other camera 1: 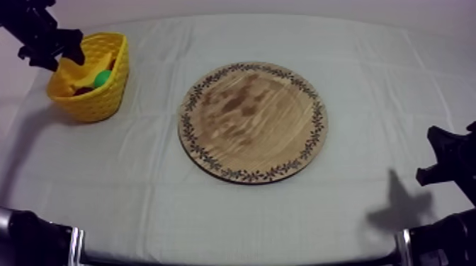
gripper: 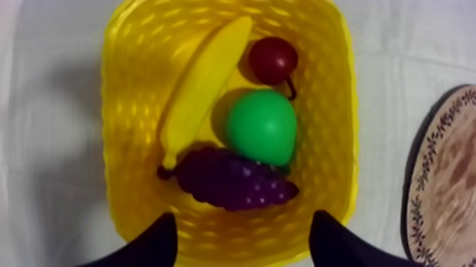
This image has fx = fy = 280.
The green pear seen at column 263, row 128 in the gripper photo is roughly 0.06 m across.
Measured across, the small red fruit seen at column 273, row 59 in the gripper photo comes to 0.05 m.
